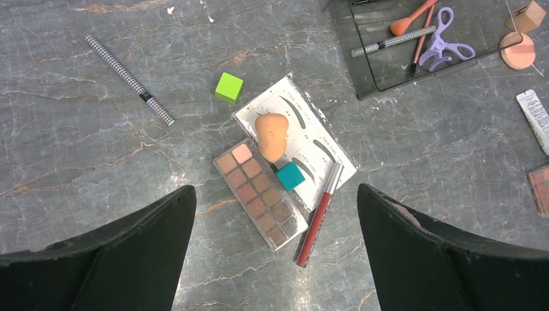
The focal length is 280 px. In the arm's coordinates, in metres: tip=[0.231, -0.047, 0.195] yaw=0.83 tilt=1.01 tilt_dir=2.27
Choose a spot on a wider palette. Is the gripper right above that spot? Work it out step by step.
Wider palette: at (241, 164)
Spot straight below the gripper: (246, 189)
Gap right in the image ~ -0.006 m
Gap up in the image ~ 0.029 m
Image right, in the arm's axes = (cos(yaw), sin(yaw)) = (cos(0.83), sin(0.83)) = (0.675, 0.738)
Image up, in the arm's axes = (-sin(yaw), cos(yaw)) = (-0.738, 0.675)
Move = gap right * image right + gap up * image up = -0.006 * (0.675, 0.738) + 0.029 * (-0.738, 0.675) = (-0.025, 0.015) m
Goal = tip + move = (0.231, -0.047) + (-0.025, 0.015) = (0.206, -0.032) m
Length of the move = sqrt((-0.025)**2 + 0.015**2) = 0.029 m
Lined up (within 0.02 m)? 0.029 >= 0.02, so no
